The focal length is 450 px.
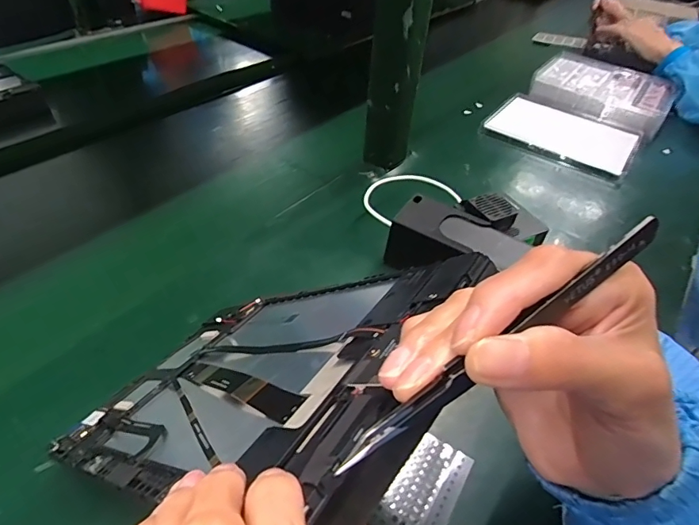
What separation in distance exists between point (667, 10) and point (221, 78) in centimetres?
103.9

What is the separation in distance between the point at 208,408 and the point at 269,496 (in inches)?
4.35

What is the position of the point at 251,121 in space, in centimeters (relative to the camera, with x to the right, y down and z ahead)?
(-24.8, -35.6, 114.5)

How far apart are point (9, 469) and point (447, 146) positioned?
0.68m

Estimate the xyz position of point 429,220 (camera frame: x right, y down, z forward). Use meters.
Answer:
(0.076, -0.039, 0.428)

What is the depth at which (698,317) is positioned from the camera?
33.34 inches

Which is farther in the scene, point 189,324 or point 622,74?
point 622,74

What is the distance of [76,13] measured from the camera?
0.84 m

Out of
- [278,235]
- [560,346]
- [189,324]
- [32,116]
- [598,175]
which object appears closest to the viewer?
[560,346]

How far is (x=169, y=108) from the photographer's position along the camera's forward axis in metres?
1.13

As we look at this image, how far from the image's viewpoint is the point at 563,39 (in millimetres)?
1020

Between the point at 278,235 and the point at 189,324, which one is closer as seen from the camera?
the point at 189,324

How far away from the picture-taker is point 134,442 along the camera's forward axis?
218 mm

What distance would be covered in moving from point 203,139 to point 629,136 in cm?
98.2

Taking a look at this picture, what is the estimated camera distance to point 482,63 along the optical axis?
0.81 m

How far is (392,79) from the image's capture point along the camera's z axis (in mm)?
507

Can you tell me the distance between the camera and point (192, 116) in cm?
116.7

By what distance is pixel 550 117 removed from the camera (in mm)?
761

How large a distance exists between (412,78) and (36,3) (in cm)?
72.8

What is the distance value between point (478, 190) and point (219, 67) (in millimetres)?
749

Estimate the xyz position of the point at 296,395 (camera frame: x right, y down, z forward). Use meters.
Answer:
(-0.021, 0.053, 0.179)

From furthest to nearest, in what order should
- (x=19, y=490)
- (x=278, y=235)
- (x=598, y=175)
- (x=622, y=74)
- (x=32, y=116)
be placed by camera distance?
1. (x=622, y=74)
2. (x=32, y=116)
3. (x=598, y=175)
4. (x=278, y=235)
5. (x=19, y=490)

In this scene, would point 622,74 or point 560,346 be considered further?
point 622,74
